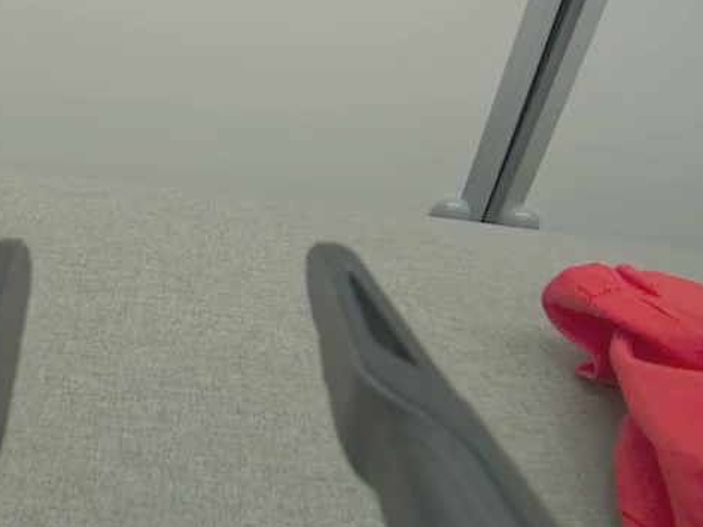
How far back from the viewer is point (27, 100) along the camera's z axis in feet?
2.182

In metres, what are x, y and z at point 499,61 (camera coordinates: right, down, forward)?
(0.135, -0.188, 0.706)

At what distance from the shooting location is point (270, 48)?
2.197ft

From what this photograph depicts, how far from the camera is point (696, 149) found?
783 millimetres

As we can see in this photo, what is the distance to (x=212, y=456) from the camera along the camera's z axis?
25.2cm

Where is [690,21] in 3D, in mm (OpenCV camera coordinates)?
(299, -218, 710)

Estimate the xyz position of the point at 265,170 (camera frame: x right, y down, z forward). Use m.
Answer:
(-0.085, -0.094, 0.737)

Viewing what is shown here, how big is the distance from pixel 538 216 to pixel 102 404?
24.51 inches

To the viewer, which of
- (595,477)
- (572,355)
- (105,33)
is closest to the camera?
(595,477)

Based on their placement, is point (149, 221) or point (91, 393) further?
point (149, 221)

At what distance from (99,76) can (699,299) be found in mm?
540

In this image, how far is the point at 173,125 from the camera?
0.699m

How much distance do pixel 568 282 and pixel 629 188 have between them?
0.519 m

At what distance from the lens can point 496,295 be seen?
1.270 feet

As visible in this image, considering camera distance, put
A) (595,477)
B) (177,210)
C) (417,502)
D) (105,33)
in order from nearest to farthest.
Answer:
(417,502)
(595,477)
(177,210)
(105,33)

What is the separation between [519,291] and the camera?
0.398 meters

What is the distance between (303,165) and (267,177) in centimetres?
3.8

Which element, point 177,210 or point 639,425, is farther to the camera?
point 177,210

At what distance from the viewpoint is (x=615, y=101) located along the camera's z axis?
0.746 m

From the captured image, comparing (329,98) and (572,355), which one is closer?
(572,355)

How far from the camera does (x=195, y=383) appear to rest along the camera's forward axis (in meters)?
0.280

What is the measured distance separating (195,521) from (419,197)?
0.575 metres

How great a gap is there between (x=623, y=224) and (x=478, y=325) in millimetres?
514
